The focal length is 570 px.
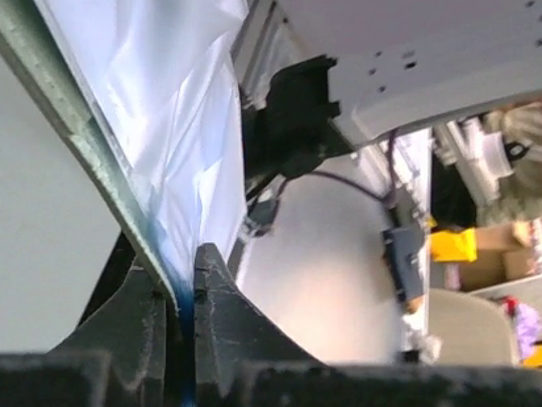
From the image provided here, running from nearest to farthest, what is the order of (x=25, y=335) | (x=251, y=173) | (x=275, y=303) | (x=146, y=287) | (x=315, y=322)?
(x=146, y=287) < (x=25, y=335) < (x=251, y=173) < (x=275, y=303) < (x=315, y=322)

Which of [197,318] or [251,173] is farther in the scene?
[251,173]

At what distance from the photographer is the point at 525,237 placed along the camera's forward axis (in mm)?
3994

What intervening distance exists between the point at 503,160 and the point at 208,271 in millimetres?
1468

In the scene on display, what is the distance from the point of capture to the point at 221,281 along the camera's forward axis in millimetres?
112

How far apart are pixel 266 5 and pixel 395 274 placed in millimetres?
424

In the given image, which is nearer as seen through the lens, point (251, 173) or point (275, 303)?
point (251, 173)

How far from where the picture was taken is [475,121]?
1.503 meters

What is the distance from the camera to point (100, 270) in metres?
0.421

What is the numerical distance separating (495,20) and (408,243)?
20.47 inches

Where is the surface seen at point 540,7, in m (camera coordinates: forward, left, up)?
(0.407, -0.181, 0.134)

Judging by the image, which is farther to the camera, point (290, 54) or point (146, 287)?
point (290, 54)

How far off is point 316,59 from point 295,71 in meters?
0.021

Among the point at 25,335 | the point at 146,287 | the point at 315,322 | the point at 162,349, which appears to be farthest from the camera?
the point at 315,322

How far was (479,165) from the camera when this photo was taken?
1463mm

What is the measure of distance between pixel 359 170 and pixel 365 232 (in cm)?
10.0

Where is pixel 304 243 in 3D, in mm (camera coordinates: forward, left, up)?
(700, -37, -47)

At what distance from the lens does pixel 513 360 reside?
1.425 meters

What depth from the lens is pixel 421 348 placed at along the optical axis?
90.4 centimetres

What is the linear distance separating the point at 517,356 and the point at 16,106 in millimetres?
1436

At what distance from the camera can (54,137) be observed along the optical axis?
0.410m

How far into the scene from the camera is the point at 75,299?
15.53 inches

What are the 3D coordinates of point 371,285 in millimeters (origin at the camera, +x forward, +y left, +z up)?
(836, -138, -115)
